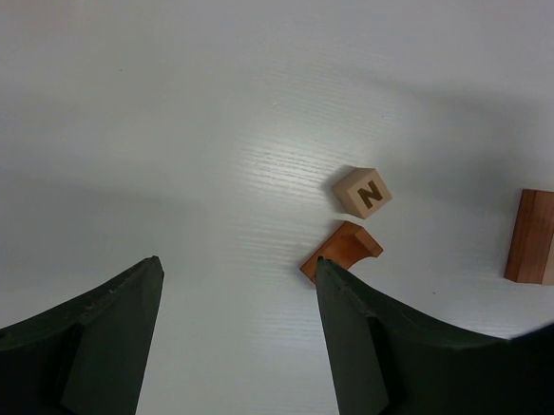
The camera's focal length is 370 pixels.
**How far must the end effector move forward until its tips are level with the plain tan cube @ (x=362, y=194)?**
12.0 cm

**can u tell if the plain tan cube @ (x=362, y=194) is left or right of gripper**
Right

